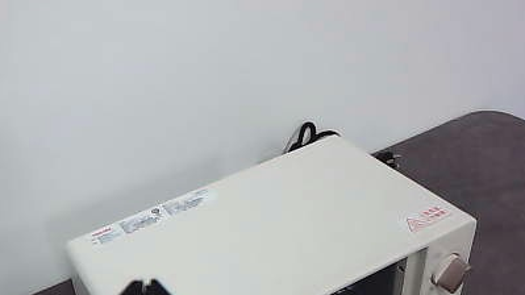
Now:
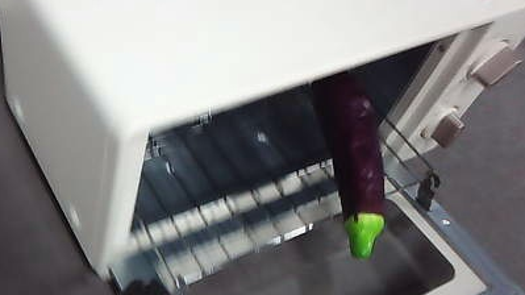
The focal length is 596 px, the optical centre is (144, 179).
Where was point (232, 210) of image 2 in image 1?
out of view
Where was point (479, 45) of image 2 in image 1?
[427, 262]
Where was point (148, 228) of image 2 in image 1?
out of view
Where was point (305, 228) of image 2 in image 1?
out of view
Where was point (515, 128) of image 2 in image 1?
out of view
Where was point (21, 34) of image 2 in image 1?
out of view
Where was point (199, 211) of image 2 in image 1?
out of view
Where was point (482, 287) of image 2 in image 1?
out of view
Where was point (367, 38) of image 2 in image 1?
[322, 278]
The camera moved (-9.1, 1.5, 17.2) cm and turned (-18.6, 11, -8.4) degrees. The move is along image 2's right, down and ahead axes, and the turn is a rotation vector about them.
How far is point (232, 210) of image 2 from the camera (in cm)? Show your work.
Same point in image 1: out of view, so can't triangulate
Estimated depth ≈ 51.9 cm
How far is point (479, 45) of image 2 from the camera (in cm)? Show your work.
Same point in image 1: (427, 262)
Lens distortion: small
Corrected for the turn = (427, 262) rotated by (18.6, -11, 8.4) degrees = (296, 98)
Parallax in x = 296 - 479 = -183 px
Pixels from centre = 296 - 144 = 152 px
Depth = (focal length · move right - pixels from centre · move ahead) / parallax = (596 · (-9.1) - 152 · 17.2) / (-183) = (-5423.6 - 2614.4) / (-183) = -8038 / (-183) = 43.9 cm
